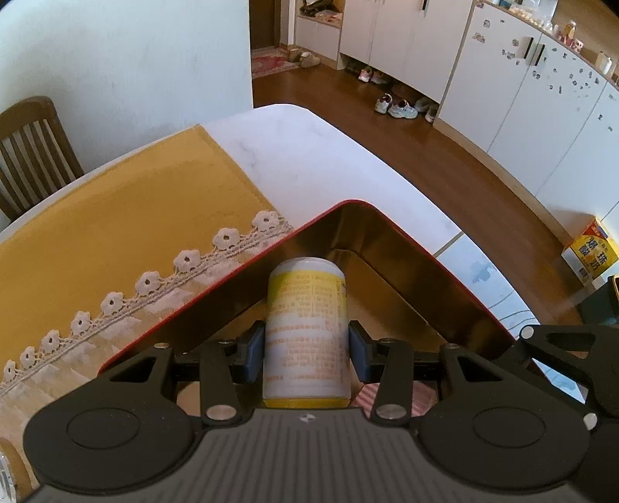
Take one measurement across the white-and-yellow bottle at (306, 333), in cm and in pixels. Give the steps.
Physical size ≈ 3.8 cm
Edges: (265, 333), (347, 333)
Size in the image = 347 - 265 = 82 px
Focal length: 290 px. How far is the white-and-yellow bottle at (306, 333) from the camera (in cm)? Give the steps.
Depth = focal length · physical size / size in the image = 290 · 3.8 / 82 = 13.4 cm
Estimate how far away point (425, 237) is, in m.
0.241
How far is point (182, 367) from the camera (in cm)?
8.7
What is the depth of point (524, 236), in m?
1.228
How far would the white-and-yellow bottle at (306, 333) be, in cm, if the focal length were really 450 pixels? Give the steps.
Depth = focal length · physical size / size in the image = 450 · 3.8 / 82 = 20.9 cm
